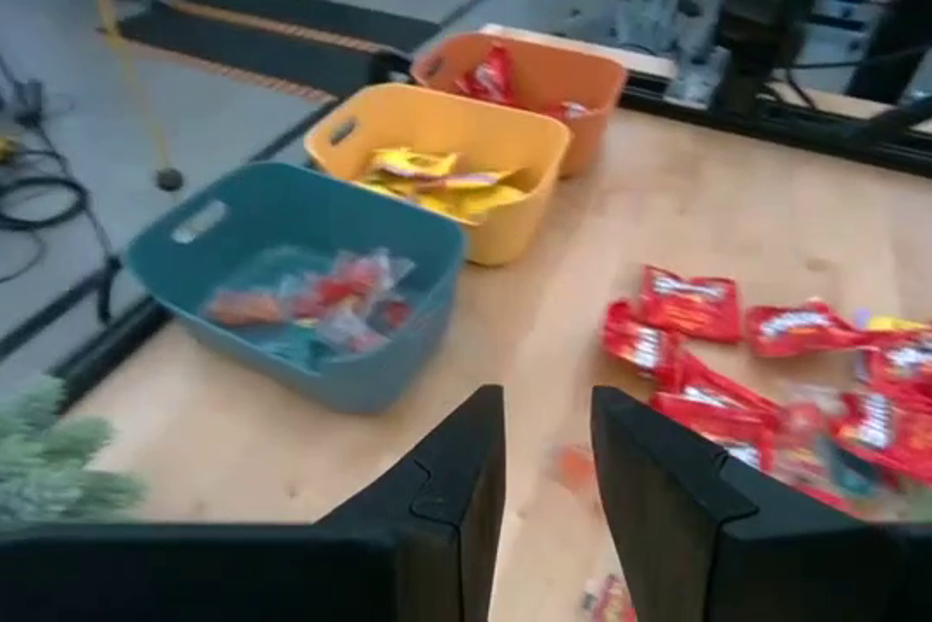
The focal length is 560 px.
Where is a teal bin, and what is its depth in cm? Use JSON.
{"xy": [261, 230], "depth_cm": 45.3}
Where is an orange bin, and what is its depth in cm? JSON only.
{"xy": [560, 75], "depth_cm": 62.9}
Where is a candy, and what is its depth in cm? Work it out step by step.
Position in the image: (687, 304)
Edge pixels: (641, 296), (740, 313)
Span in pixels = sqrt((740 - 641)^2 + (313 - 296)^2) = 100 px
True span: about 7.9 cm
Distance = focal length * true span / span in pixels = 560 * 7.9 / 100 = 44.2 cm
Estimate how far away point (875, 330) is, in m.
0.42
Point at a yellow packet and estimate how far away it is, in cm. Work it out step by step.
Position in the image: (403, 163)
Edge pixels: (374, 158), (452, 168)
Span in pixels = sqrt((452 - 374)^2 + (168 - 158)^2) = 79 px
True span: about 7.7 cm
Distance = focal length * true span / span in pixels = 560 * 7.7 / 79 = 54.6 cm
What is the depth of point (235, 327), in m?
0.41
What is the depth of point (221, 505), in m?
0.33
